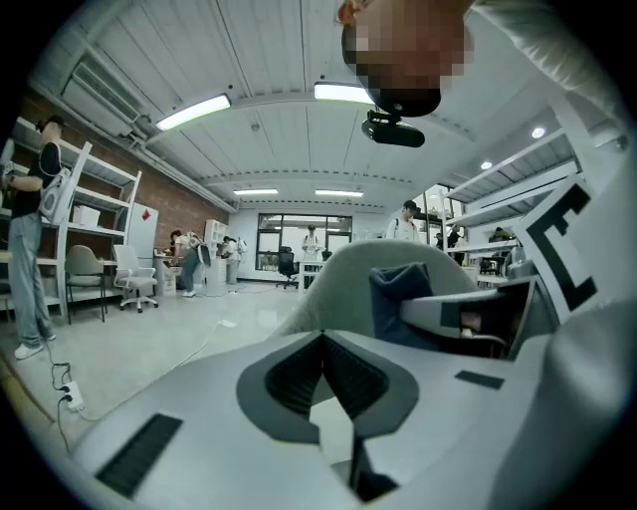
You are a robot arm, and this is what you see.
What's the camera depth reading for the cloth at column 400, row 294, in feet? Tell me briefly.
I'd estimate 0.5 ft.
What's the depth to the spot at column 419, row 301, in feet? Tell me briefly.
About 0.4 ft from the camera.
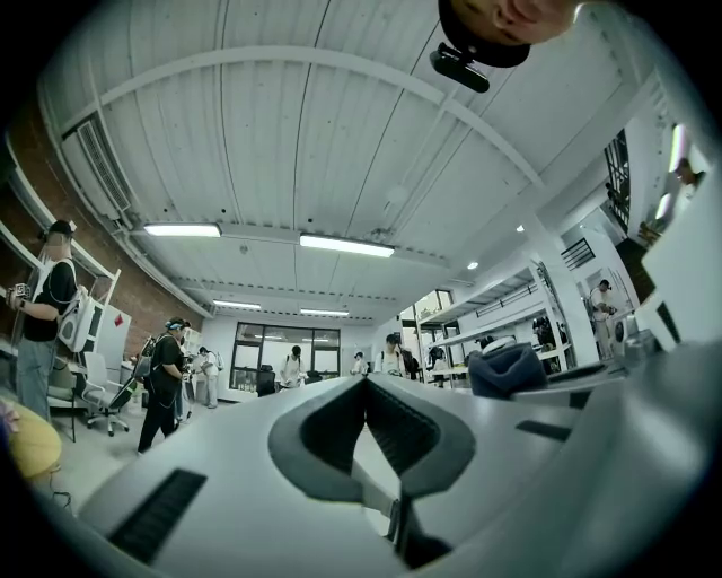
What's the camera depth reading for the spot at column 371, row 260, in feet? Tell me briefly.
I'd estimate 9.8 ft.
What's the depth to the spot at column 287, row 360, in feet? Tell me briefly.
About 10.2 ft from the camera.
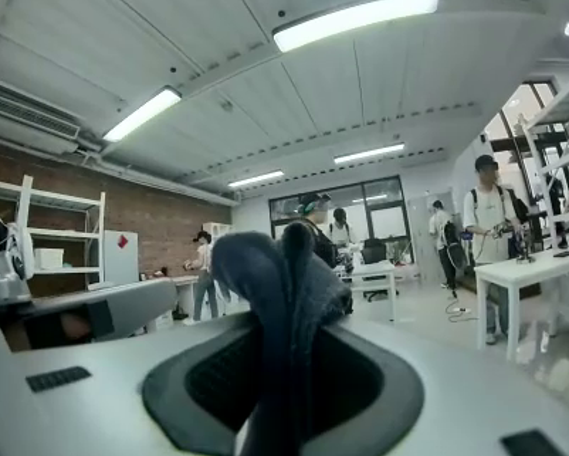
What's the camera depth reading for the spot at column 419, row 37, in feet? Tell me briefly.
I'd estimate 4.6 ft.
What's the depth to the spot at column 444, row 93, in feet? Tell me briefly.
About 7.3 ft from the camera.
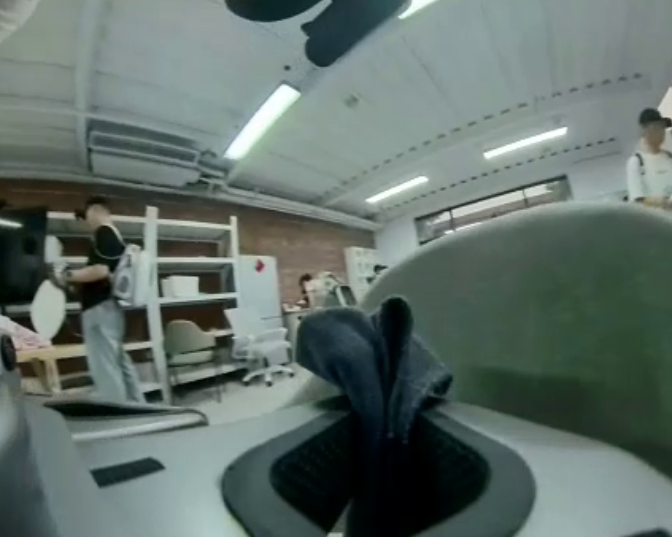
What's the camera depth reading for the spot at column 575, row 137, in feet? Tell me briefly.
I'd estimate 8.2 ft.
What's the depth to the spot at column 210, row 172, in feet? Tell me briefly.
About 10.4 ft from the camera.
